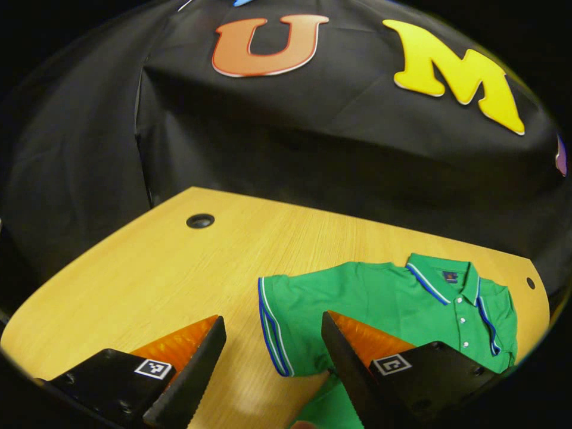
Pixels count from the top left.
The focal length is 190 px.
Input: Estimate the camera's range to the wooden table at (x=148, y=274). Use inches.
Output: 8.2
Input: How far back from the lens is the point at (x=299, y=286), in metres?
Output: 0.217
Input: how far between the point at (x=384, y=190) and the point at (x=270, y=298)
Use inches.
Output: 12.0
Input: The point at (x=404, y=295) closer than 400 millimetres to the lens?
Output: yes
